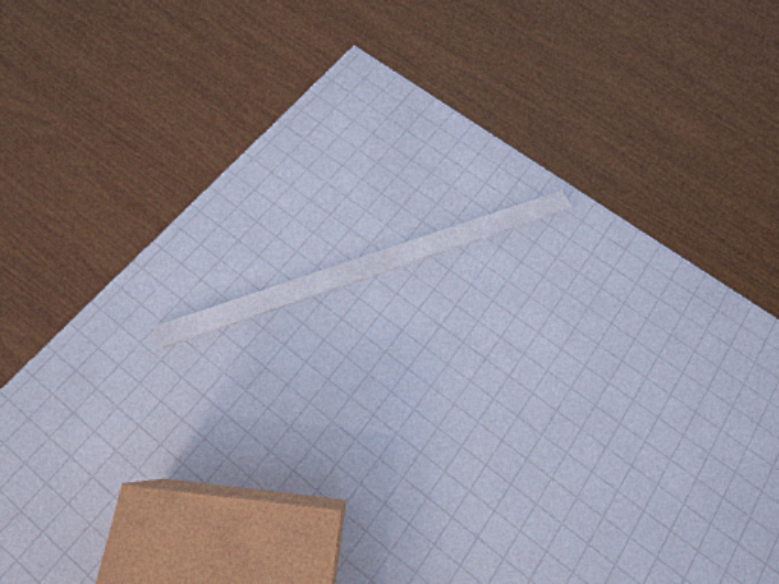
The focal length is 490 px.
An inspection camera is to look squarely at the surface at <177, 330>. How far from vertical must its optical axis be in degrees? 1
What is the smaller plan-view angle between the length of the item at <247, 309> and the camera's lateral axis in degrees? 21
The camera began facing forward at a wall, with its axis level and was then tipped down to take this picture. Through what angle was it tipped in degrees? 71
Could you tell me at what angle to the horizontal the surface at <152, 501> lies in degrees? 0
